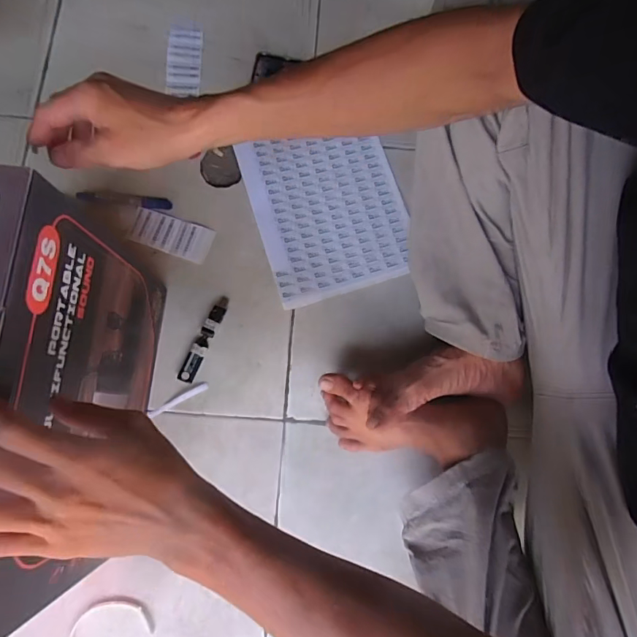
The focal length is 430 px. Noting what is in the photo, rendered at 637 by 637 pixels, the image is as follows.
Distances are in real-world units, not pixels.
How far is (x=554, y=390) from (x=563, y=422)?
31mm

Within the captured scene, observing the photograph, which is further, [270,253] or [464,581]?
[270,253]

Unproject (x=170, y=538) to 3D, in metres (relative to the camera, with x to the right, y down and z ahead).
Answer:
(-0.093, 0.138, 0.273)

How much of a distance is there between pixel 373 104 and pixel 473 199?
0.159 m

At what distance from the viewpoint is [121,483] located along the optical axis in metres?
0.259

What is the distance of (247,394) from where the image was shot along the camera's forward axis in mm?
564

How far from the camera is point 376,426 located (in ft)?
1.530

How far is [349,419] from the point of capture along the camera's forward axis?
1.729 feet

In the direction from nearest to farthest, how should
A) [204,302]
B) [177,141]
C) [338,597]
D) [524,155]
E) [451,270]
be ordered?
1. [338,597]
2. [177,141]
3. [524,155]
4. [451,270]
5. [204,302]

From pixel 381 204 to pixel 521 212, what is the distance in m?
0.242

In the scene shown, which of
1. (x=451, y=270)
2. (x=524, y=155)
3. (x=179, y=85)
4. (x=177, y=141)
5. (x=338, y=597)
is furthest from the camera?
(x=179, y=85)

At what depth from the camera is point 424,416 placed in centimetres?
48.8

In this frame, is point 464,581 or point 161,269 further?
point 161,269

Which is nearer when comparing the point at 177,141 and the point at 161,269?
the point at 177,141

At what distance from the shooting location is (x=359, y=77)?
0.327 m

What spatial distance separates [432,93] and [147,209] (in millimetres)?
424

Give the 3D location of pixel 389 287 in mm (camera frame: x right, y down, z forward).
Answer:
(98, -43, 596)

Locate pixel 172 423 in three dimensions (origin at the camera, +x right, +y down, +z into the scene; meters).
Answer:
(-0.186, 0.133, 0.550)

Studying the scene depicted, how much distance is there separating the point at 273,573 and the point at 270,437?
286 millimetres

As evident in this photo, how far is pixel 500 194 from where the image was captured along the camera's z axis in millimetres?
433

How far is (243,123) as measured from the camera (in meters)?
0.347

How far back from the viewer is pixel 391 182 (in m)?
0.622

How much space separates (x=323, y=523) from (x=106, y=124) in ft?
1.589
